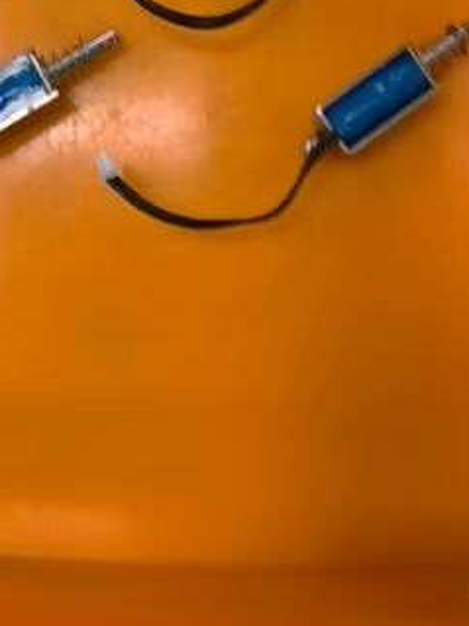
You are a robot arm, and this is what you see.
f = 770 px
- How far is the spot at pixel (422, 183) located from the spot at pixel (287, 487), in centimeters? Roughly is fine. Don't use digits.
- ten centimetres
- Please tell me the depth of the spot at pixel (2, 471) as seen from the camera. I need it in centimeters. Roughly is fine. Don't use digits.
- twenty-four centimetres
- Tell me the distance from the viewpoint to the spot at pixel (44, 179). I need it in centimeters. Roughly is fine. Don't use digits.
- twenty-three centimetres
